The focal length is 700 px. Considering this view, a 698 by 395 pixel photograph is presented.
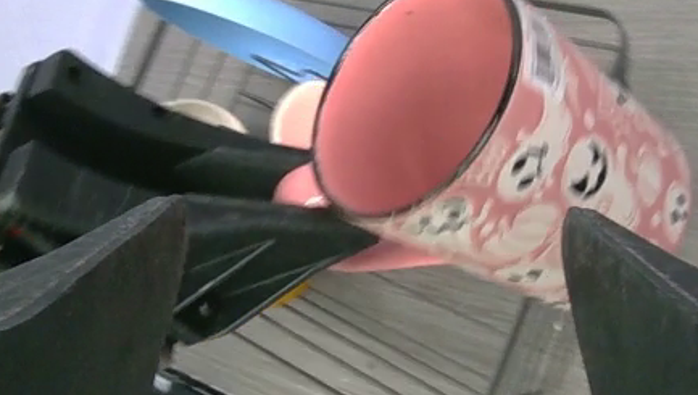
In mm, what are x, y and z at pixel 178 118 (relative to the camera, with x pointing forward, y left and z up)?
(250, 60, 28)

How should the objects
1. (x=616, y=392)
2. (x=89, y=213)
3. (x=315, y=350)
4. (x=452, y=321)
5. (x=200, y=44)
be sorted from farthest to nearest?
(x=200, y=44) → (x=315, y=350) → (x=452, y=321) → (x=89, y=213) → (x=616, y=392)

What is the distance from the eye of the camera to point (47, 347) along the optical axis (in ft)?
0.311

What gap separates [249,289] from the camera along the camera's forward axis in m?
0.259

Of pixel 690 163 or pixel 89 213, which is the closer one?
pixel 89 213

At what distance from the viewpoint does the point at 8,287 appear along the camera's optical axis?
10.0 cm

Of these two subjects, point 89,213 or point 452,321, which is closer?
point 89,213

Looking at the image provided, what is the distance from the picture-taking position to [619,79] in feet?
1.513

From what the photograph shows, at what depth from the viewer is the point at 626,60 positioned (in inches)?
18.20

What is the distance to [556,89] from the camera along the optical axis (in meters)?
0.192

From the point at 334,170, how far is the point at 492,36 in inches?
2.69

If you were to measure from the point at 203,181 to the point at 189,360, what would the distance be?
42.0 centimetres

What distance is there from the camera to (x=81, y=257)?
0.367 ft

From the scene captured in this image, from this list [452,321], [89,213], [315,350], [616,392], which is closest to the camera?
[616,392]

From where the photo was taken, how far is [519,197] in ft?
0.648

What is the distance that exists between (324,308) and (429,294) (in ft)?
0.310

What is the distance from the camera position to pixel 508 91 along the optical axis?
0.586 feet

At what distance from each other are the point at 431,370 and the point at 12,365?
43.1 cm

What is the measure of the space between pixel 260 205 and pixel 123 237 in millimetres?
116

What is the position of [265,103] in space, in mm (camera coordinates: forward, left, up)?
(659, 78, 89)

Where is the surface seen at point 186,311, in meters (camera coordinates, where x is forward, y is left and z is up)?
(0.253, 0.057, -0.040)

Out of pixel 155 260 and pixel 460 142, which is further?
pixel 460 142
